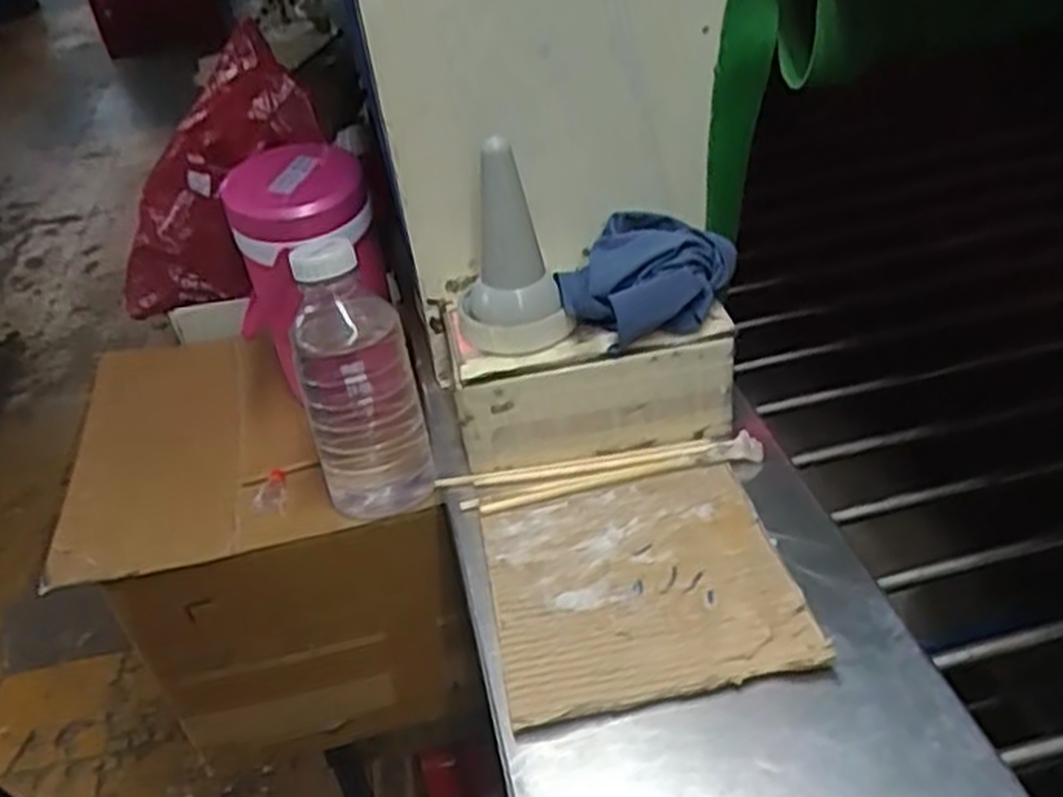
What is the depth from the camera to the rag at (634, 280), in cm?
63.2
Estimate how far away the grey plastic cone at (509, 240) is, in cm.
59.6
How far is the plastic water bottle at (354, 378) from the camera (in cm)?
71.8
